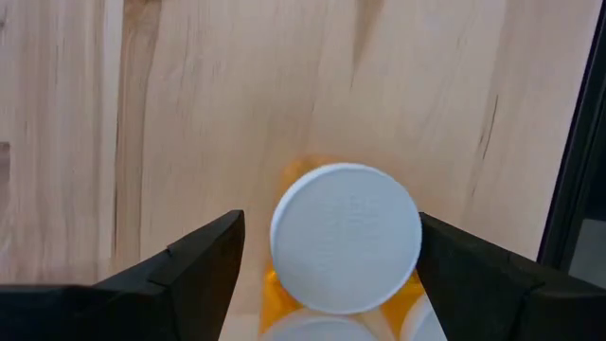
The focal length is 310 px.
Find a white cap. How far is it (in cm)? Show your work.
Position in the image: (346, 236)
Opposite edges: (346, 164), (346, 314)
Apparent span = 314 - 164 = 150 px
Real span ~ 4.7 cm
Distance from the camera = focal length * real span / apparent span = 310 * 4.7 / 150 = 9.7 cm
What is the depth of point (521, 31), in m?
0.157
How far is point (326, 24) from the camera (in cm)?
14.5
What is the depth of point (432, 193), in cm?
16.5
